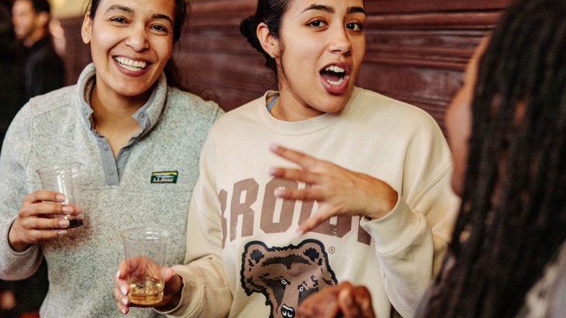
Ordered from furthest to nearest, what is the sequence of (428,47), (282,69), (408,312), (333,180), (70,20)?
1. (70,20)
2. (428,47)
3. (282,69)
4. (408,312)
5. (333,180)

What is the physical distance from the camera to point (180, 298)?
1.56m

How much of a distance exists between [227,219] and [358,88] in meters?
0.46

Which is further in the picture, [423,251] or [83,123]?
[83,123]

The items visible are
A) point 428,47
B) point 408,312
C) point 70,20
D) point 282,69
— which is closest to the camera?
point 408,312

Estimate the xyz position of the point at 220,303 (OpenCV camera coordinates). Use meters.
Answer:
(-0.15, 0.35, 1.64)

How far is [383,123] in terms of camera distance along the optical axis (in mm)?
1572

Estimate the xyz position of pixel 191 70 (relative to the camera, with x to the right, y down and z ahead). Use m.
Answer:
(-0.54, -0.52, 4.02)

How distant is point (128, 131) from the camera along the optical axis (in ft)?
6.05

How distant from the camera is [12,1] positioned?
935 cm

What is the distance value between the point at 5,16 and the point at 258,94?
179 cm

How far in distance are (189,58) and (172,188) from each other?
95.4 inches

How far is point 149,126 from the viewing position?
179cm

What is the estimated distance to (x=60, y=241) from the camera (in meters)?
1.75

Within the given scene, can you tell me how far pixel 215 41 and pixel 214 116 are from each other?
1.91 meters

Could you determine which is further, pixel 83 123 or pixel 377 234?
pixel 83 123

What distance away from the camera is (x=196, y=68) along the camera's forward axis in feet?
13.3

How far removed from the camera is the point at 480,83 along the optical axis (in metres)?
0.91

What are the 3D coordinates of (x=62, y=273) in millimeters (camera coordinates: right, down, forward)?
(-568, 296, 1759)

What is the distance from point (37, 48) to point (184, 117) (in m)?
3.34

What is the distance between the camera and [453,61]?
1986 millimetres

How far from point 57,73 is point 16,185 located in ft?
10.1

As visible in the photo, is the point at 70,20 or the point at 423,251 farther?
the point at 70,20
